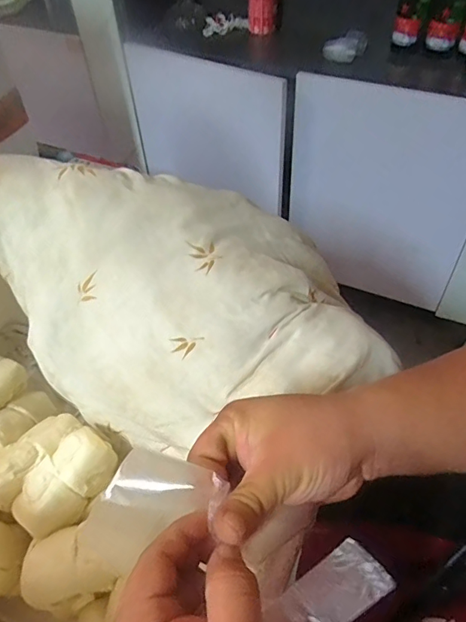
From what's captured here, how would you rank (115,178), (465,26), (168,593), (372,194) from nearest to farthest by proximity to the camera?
(168,593) → (115,178) → (465,26) → (372,194)

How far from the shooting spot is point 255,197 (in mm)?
1161

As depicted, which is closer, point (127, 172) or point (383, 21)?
point (127, 172)

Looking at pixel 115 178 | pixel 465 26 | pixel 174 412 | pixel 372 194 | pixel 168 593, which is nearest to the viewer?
pixel 168 593

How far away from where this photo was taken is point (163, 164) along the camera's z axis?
1218 mm

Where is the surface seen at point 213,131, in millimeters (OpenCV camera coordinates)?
(-42, -398, 1072)

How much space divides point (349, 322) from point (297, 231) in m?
0.172

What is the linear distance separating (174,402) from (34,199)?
24.7 cm

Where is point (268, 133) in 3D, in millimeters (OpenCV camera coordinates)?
(74, -362, 982)

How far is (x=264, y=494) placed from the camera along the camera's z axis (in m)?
0.250

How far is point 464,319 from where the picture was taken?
109.0 cm

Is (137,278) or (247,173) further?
(247,173)

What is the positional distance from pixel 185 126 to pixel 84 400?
0.819 metres

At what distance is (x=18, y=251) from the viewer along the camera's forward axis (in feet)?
1.565

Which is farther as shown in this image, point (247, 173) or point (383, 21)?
point (247, 173)

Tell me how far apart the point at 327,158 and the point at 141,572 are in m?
0.973

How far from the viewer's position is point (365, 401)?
28.4cm

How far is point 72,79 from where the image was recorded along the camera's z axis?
1.151m

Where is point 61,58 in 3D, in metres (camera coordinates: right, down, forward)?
(-0.393, -0.573, 1.126)

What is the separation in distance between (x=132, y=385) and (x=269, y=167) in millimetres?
762

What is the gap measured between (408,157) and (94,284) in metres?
0.733

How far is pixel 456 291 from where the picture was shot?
1.056 m

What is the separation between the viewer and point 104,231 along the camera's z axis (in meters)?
0.454
